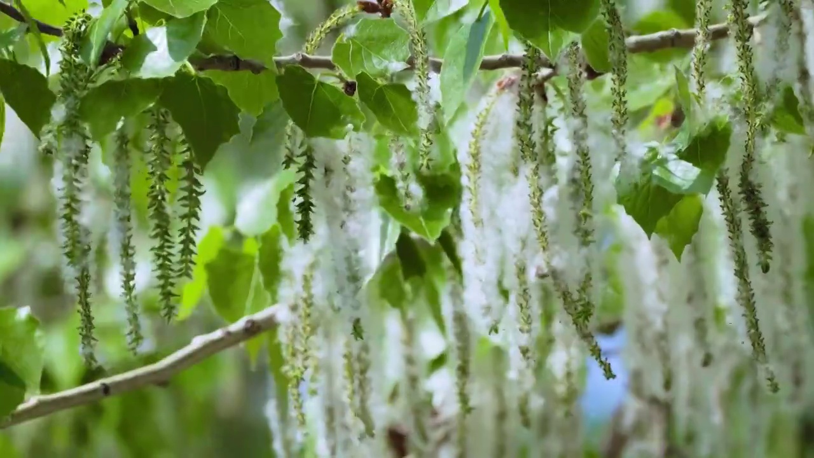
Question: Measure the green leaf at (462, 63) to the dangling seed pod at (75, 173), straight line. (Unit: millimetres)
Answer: 158 millimetres or so.

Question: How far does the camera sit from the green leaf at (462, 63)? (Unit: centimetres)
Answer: Somewhere near 46.8 centimetres.

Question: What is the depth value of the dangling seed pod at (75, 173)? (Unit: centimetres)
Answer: Approximately 44.4 centimetres.

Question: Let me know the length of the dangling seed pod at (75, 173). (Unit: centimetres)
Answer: 13.2 centimetres end to end.

